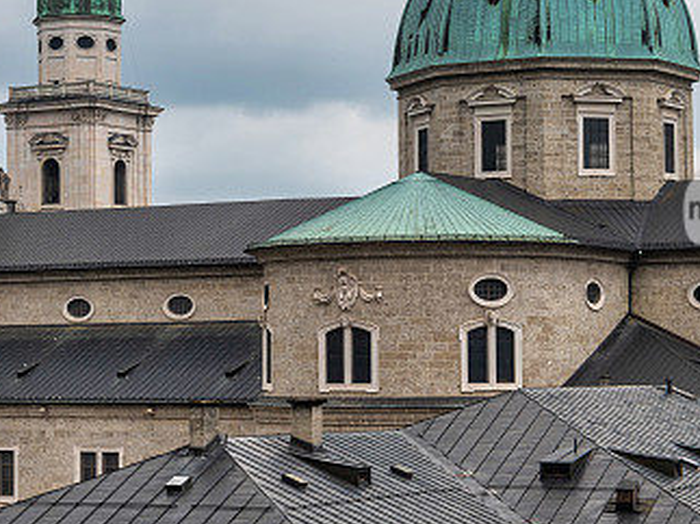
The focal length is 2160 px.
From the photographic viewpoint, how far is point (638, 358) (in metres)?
71.0

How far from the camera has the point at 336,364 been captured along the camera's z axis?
223 ft

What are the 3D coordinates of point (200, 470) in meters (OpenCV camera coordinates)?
(-2.85, 3.98, 41.21)

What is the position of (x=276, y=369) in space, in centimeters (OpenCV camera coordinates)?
(-238, 346, 6982)

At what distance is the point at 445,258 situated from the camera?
6749 cm

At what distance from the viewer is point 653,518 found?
141ft

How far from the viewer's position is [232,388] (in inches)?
3026

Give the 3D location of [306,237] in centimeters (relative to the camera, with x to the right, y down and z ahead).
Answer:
(-138, -79, 6855)

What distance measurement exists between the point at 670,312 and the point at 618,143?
6773mm

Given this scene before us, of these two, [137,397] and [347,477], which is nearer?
[347,477]

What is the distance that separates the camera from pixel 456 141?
256ft

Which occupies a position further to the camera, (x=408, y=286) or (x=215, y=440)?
(x=408, y=286)

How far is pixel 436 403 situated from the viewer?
66.6 metres

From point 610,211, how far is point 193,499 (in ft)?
126

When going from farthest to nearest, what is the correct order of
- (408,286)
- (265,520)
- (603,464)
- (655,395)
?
(408,286) > (655,395) > (603,464) > (265,520)

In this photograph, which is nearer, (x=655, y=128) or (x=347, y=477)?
(x=347, y=477)

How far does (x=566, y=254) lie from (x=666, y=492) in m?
26.4

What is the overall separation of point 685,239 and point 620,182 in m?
4.03

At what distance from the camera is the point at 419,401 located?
66695 millimetres

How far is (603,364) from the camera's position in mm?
70637

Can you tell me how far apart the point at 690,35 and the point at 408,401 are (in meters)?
21.2

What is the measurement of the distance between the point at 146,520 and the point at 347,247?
93.4 ft

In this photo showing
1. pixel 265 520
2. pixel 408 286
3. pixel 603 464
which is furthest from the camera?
pixel 408 286
